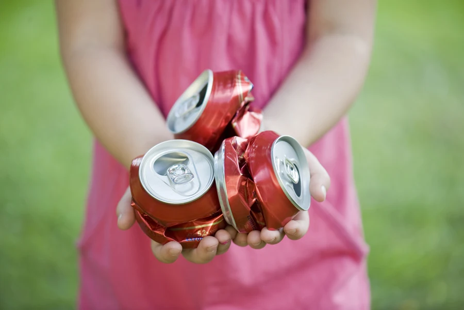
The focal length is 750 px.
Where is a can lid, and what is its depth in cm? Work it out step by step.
Location: (222, 185)
Endpoints: (222, 141), (235, 229)
Apparent size = √((235 − 222)² + (229 − 141)²) = 89 px
True size ≈ 5.9 cm
Depth = focal length × true size ÷ apparent size = 750 × 5.9 ÷ 89 = 49.7 cm
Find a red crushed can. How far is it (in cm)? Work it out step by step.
Location: (262, 181)
Endpoints: (248, 231), (273, 132)
Apparent size = √((273 − 248)² + (231 − 132)²) = 102 px
True size ≈ 6.9 cm
Depth = focal length × true size ÷ apparent size = 750 × 6.9 ÷ 102 = 50.7 cm
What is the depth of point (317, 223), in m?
0.651
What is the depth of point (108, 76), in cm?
62.4
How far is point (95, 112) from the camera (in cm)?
62.6
